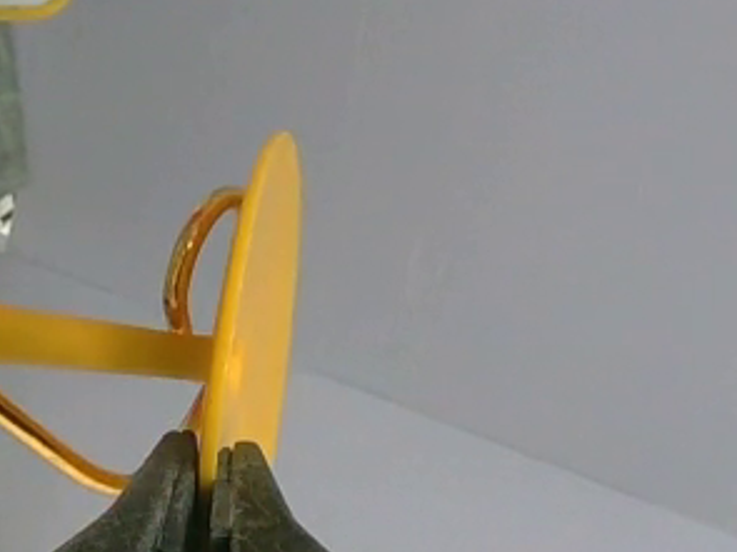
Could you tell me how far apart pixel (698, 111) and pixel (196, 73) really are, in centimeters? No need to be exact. I get 26 cm.
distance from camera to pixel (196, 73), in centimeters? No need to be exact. 56 cm from the camera.
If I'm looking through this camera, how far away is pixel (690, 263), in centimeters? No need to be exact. Looks like 50 cm.
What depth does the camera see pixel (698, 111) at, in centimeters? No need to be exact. Estimated at 46 cm.
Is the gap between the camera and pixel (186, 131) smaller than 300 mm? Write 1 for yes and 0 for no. 0
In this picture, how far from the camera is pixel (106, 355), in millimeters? Maybe 158 mm.
